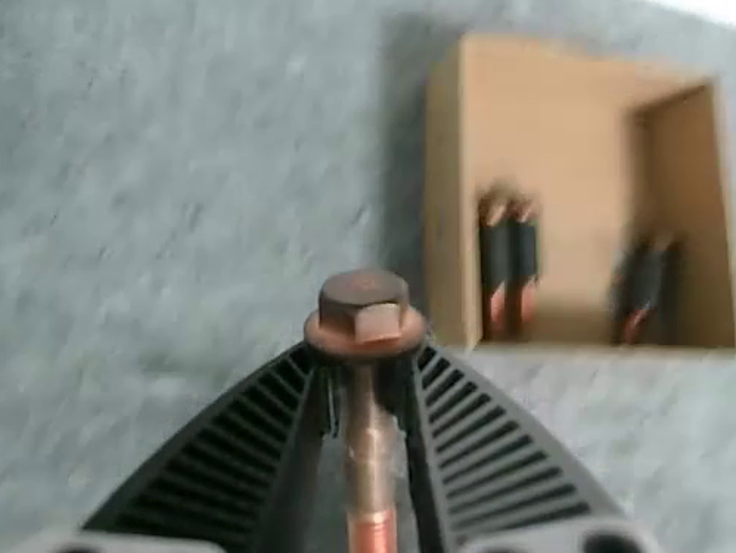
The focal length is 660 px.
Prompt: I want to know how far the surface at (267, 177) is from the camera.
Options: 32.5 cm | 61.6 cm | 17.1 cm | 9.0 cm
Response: 32.5 cm

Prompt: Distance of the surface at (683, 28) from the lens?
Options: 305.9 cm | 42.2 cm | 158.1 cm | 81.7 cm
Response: 42.2 cm

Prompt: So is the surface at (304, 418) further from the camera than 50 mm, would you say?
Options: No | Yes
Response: Yes

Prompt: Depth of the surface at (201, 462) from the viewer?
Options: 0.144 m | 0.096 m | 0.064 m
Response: 0.096 m

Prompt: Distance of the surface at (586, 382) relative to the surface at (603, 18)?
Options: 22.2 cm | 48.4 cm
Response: 22.2 cm

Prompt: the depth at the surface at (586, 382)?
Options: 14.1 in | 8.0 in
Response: 14.1 in

